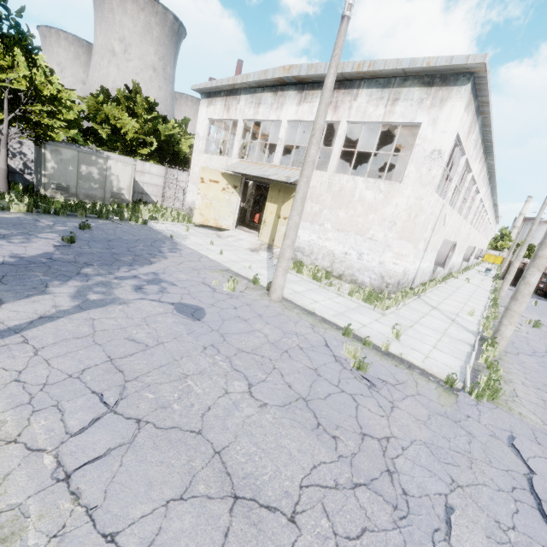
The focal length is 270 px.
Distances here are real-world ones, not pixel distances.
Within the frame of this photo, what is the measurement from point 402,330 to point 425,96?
10207mm

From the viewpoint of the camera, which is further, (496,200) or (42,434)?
(496,200)

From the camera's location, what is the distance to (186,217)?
22.4 m

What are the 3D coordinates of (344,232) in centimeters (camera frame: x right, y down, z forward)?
(383, -222, 1467)

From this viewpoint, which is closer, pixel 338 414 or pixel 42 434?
pixel 42 434

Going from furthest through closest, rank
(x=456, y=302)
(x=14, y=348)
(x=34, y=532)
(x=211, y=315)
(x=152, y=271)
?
(x=456, y=302) > (x=152, y=271) > (x=211, y=315) > (x=14, y=348) > (x=34, y=532)

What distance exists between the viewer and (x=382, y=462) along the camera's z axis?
4156mm

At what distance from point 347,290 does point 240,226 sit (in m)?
13.1

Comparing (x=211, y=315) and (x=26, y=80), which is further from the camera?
(x=26, y=80)

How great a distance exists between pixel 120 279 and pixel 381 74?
14.4 metres

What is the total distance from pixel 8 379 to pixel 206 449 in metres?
3.11

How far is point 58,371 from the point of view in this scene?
437 cm

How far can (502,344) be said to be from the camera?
1010 centimetres

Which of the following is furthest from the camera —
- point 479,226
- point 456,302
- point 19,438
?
point 479,226

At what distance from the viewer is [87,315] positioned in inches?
238

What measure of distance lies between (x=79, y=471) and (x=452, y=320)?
14023mm

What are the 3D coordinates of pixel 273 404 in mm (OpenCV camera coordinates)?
(7, 2297, 4789)

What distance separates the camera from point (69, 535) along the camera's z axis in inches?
101

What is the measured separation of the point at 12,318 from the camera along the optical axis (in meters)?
5.35

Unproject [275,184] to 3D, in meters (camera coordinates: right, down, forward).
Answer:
(0.14, -5.70, 17.47)

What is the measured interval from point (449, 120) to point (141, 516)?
49.7 ft

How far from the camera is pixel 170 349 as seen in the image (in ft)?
18.4

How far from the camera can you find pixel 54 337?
5.12 metres
